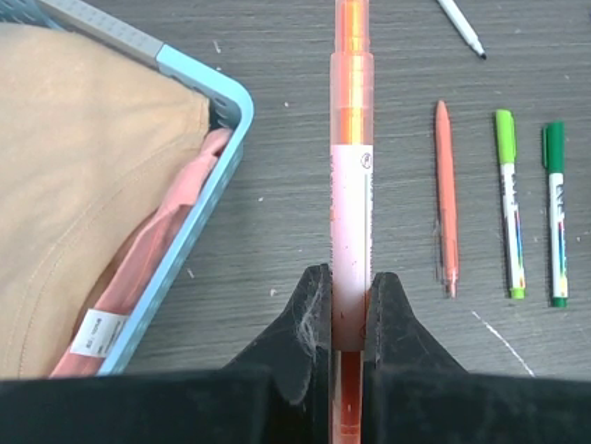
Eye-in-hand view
What is the distance between the camera and the point at column 208, row 141 (centimetres)? Roughly is fine. Tell me briefly.
Answer: 32 centimeters.
Range to the point at column 414, row 34 (centimetres)? Roughly is fine. Answer in a sentence.
Answer: I'd estimate 42 centimeters.
How far away from the viewer does the point at column 73, row 324 sit (centimetres)? Roughly is fine. Tell me briefly.
Answer: Maybe 30 centimeters.
How far away from the viewer does the point at column 463, row 159 sit (centimetres)? Roughly is fine. Tell me briefly.
Answer: 40 centimeters.
Hey, which is nearer the camera, the point at column 99, row 3 or the point at column 95, row 138? Answer in a sentence.
Answer: The point at column 95, row 138 is nearer the lens.
Checking: how far is the point at column 421, row 187 from my camera right now (centimetres)? Roughly is fine. Answer in a sentence.
Answer: That's 40 centimeters.
Measure the straight-line distance from the point at column 421, row 187 to the point at column 463, row 159. (Unit: centimetres) Roughly is fine. Tell me briefly.
Answer: 4 centimeters or so.
